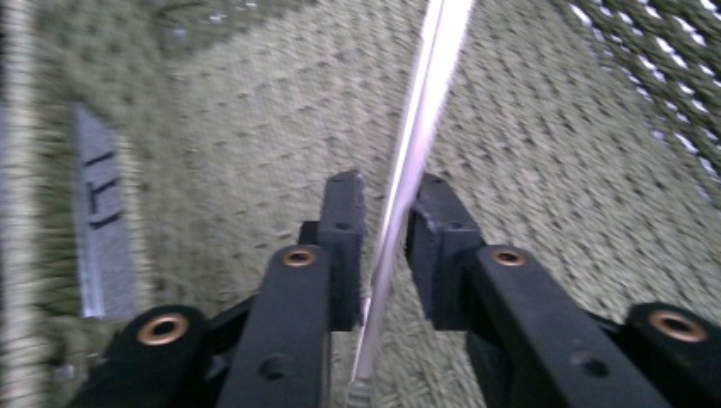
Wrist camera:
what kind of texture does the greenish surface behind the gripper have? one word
Woven
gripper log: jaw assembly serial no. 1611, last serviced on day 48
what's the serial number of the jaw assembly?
The jaw assembly's serial number is 1611.
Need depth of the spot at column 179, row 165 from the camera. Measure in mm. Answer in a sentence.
The spot at column 179, row 165 has a depth from the camera of 195 mm.
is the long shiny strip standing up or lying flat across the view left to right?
It runs mostly up and down the view, tilted slightly to the right at the top.
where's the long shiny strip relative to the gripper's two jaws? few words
between the two jaws
